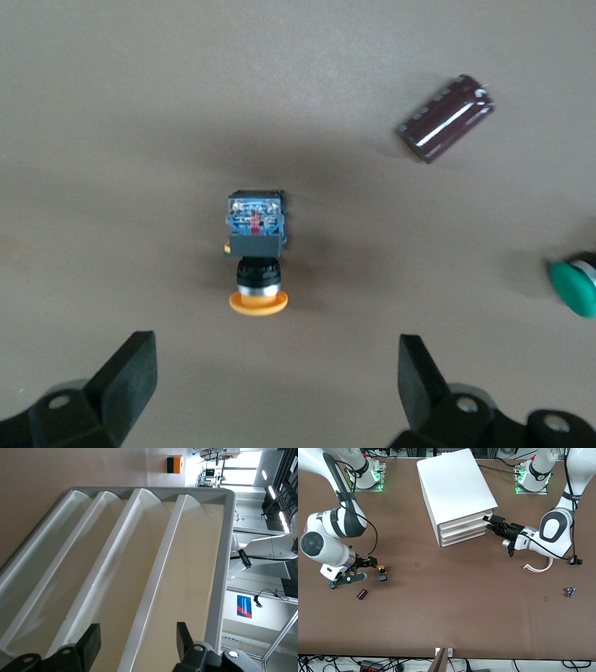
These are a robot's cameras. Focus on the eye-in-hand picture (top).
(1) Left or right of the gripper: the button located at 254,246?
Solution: left
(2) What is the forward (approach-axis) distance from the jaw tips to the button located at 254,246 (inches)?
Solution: 4.1
